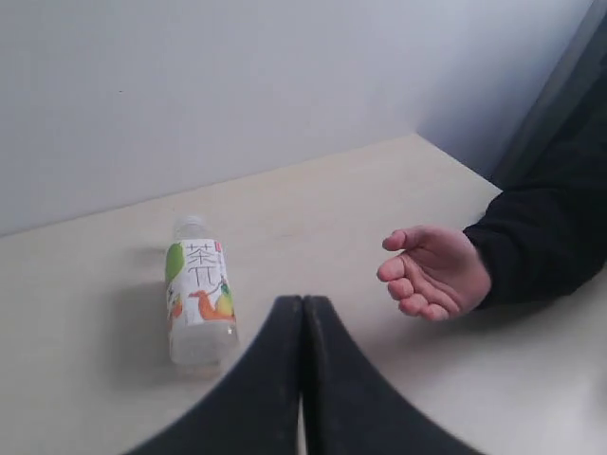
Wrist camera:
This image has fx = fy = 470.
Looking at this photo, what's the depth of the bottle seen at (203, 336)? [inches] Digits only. 16.5
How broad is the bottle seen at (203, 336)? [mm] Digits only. 60
